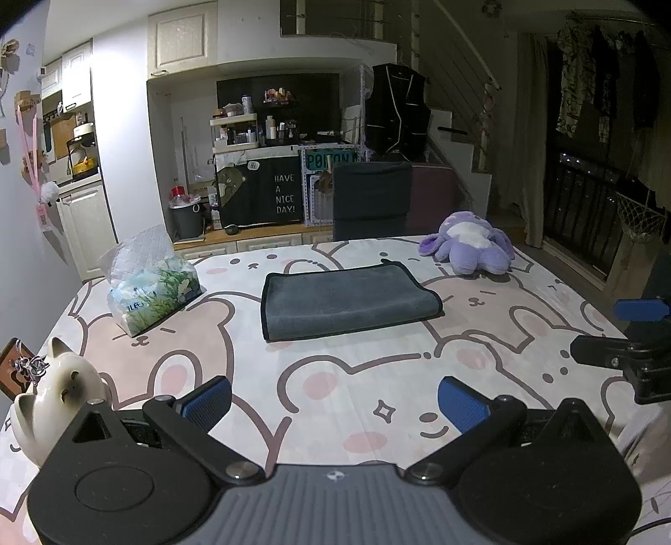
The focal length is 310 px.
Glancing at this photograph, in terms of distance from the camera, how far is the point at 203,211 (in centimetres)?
216.4

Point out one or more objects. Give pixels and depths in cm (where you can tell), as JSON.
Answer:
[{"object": "white cat figurine", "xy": [55, 392]}, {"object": "grey towel", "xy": [348, 299], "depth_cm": 54.6}, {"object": "tabletop", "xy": [336, 386], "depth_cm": 39.8}, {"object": "purple plush toy", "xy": [470, 245], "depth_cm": 62.5}]

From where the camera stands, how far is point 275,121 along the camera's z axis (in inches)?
74.41

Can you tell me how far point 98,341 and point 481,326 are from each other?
2.256 ft

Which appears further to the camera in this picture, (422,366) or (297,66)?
(297,66)

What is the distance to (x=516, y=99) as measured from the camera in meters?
2.16

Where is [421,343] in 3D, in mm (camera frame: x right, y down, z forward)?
(134, 57, 466)

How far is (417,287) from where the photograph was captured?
0.57 meters

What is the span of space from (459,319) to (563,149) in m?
2.92

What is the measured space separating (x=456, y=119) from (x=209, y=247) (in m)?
2.10

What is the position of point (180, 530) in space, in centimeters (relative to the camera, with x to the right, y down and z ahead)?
(-2.6, 3.8, 3.9)

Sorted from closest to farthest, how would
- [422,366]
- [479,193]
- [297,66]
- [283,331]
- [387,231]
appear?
[422,366] < [283,331] < [387,231] < [297,66] < [479,193]

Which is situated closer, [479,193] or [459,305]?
[459,305]

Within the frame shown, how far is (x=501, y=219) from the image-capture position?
2.65 meters

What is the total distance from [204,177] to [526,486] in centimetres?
267.1

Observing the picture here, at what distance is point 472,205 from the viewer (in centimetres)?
237.9

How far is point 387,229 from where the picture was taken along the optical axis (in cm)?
145.7

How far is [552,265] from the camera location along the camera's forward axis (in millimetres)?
2315
